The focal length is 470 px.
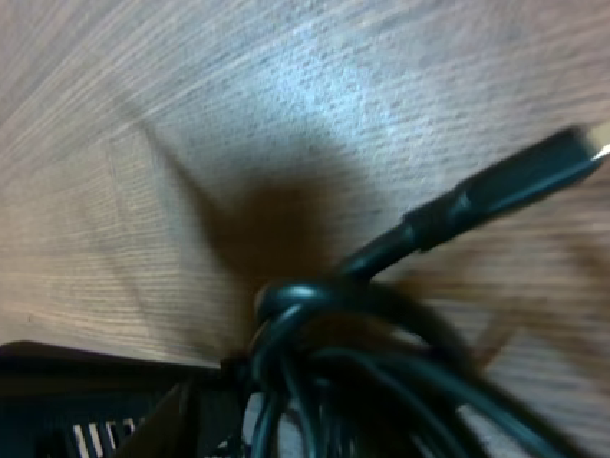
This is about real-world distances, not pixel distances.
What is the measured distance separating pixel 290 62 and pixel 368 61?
0.03 m

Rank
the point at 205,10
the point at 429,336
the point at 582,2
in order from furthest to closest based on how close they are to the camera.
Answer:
the point at 205,10 > the point at 429,336 > the point at 582,2

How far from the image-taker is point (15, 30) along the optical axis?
0.24m

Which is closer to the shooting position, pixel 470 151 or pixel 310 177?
pixel 470 151

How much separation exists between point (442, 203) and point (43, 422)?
115 mm

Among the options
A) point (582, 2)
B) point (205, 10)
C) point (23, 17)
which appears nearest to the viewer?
point (582, 2)

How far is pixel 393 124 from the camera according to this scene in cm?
11.8

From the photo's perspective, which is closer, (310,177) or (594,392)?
(594,392)

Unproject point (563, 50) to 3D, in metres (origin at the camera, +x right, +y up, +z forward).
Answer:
(0.049, 0.034, 0.093)

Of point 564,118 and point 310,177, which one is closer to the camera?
point 564,118

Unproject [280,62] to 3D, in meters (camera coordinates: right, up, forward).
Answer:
(-0.007, 0.048, 0.135)

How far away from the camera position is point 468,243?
112 mm

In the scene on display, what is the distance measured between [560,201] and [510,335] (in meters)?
0.03

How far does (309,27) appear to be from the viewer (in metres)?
0.13

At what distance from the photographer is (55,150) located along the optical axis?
0.789 feet

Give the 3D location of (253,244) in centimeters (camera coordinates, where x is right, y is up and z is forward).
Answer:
(-1.8, -0.5, 15.7)

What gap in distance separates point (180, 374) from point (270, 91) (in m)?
0.10

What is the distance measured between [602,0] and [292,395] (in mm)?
124

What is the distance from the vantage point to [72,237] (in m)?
0.25

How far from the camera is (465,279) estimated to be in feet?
0.37

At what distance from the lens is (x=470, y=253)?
11.2 centimetres

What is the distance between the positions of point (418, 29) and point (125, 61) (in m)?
0.13

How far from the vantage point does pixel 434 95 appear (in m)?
0.11
